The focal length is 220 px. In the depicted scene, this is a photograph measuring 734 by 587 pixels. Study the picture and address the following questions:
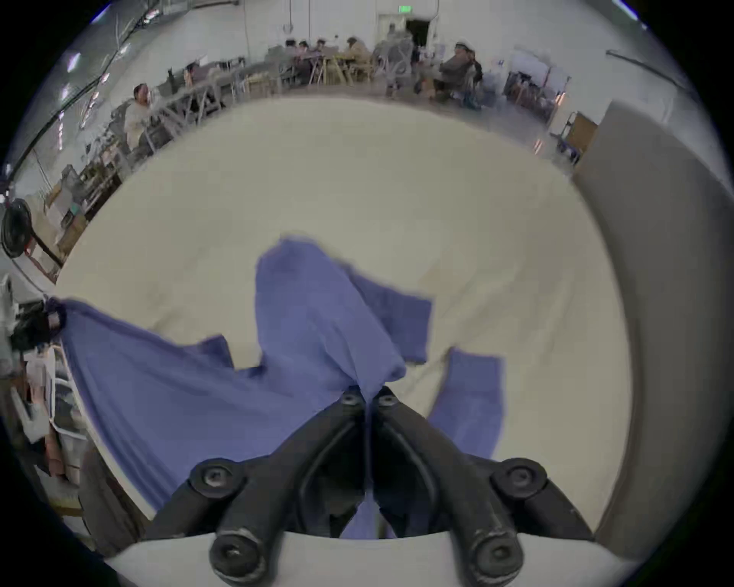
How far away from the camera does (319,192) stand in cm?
37.3

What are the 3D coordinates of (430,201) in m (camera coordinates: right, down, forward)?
(0.120, -0.175, 0.377)

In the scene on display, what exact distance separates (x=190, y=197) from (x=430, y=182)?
56.4 centimetres

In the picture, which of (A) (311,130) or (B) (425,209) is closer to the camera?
(B) (425,209)

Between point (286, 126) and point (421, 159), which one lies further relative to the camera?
point (286, 126)

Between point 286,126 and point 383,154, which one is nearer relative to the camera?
point 383,154

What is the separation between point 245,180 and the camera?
398mm

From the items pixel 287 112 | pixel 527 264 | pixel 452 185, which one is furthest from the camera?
pixel 287 112

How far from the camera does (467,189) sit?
0.413m

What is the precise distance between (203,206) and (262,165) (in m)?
0.170

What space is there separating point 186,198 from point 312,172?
32.9 cm

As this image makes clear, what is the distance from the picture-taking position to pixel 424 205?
370 mm

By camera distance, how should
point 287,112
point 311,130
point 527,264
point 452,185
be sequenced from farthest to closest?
point 287,112
point 311,130
point 452,185
point 527,264

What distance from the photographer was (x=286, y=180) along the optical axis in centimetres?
39.3

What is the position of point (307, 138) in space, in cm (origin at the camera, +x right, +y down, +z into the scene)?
(-16.8, -43.9, 49.8)

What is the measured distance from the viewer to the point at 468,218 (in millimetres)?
364

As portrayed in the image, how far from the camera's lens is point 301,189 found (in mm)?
378

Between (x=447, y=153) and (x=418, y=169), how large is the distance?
170 millimetres

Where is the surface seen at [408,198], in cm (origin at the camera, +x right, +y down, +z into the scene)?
(7.7, -17.9, 37.7)

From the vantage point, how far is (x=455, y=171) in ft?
1.467

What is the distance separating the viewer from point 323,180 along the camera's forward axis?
1.284 ft

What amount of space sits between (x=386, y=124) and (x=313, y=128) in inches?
9.36

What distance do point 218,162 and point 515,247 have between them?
768mm
